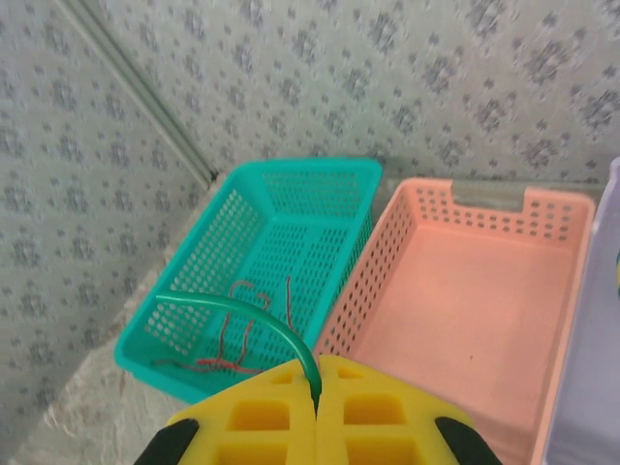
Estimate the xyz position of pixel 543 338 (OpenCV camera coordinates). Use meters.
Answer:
(0.239, 0.109, 0.385)

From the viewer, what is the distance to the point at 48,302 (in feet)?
2.078

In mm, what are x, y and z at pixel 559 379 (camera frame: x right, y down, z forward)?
(193, 114, 291)

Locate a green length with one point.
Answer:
(223, 300)

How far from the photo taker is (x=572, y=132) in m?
0.460

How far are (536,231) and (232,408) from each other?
1.514ft

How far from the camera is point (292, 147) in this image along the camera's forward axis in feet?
2.310

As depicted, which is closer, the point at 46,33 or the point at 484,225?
the point at 484,225

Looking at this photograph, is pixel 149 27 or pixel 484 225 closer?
pixel 484 225

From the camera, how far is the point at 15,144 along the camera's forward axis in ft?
1.873

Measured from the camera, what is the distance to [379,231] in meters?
0.458

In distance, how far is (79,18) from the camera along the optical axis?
620mm

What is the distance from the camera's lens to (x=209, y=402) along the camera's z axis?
70 millimetres

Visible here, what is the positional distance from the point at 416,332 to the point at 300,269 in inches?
7.77

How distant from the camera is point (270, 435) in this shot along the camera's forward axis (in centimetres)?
6.0

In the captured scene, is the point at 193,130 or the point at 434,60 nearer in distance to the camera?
the point at 434,60

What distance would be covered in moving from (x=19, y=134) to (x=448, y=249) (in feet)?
2.147
